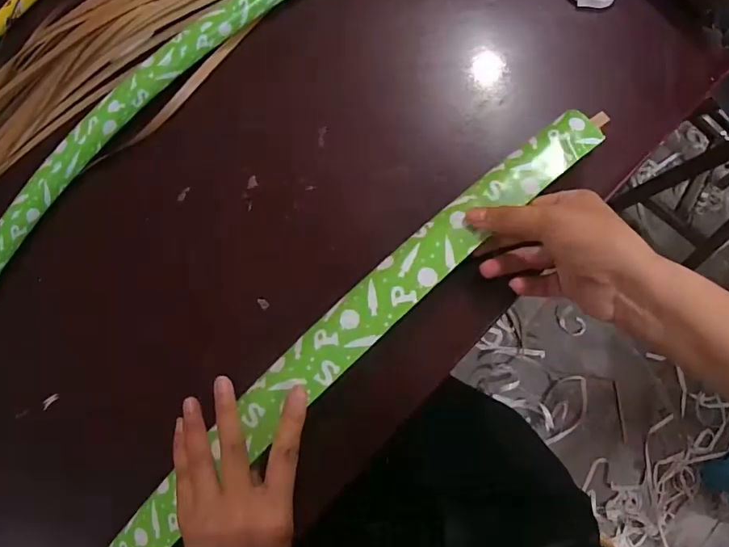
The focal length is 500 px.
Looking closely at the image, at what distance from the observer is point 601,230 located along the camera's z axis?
260 millimetres

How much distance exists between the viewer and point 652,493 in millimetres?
999

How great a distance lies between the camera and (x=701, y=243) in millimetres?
955

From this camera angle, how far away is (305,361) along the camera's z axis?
306 mm

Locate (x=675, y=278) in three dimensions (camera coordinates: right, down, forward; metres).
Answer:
(0.173, 0.001, 0.240)

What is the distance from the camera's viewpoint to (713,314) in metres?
0.231

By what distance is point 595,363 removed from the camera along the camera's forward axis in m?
1.088

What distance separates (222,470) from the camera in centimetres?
28.1

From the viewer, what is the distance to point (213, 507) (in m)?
0.257

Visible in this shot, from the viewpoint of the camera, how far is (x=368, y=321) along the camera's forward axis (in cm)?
30.7
